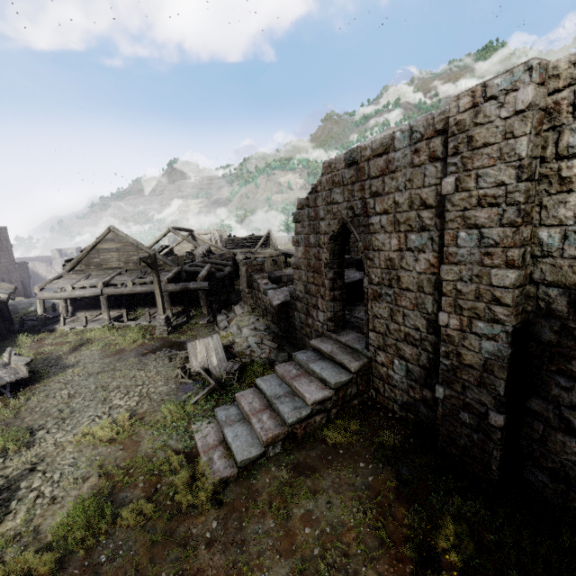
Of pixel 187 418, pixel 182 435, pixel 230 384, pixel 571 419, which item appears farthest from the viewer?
pixel 230 384

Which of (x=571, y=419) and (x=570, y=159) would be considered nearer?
(x=570, y=159)

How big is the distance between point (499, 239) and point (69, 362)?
17559 millimetres

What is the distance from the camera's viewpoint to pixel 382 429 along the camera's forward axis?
7.66 m

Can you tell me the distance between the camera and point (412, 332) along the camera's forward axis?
7199mm

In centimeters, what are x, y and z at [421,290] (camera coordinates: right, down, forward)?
(314, 5, 677)

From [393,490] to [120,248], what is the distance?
71.4 feet

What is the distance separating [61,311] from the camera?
21188 mm

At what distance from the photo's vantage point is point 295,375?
920 cm

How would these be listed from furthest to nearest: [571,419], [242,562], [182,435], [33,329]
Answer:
[33,329]
[182,435]
[242,562]
[571,419]

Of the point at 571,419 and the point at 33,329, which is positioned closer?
the point at 571,419

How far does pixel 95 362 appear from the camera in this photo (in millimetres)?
13930

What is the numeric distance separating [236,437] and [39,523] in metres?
4.33

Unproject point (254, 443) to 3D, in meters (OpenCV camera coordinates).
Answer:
(-0.89, 4.09, 7.59)

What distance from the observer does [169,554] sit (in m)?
5.68

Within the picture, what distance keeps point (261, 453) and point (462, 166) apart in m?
7.76

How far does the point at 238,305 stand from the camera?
18.3m

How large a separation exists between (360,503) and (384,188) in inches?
282

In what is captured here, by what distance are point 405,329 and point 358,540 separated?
4.48 meters

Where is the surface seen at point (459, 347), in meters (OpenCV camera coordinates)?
(3.42, 1.19, 5.75)

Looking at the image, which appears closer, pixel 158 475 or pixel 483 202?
pixel 483 202

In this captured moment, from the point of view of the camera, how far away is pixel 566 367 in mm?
4551

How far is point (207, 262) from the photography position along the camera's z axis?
2527 centimetres
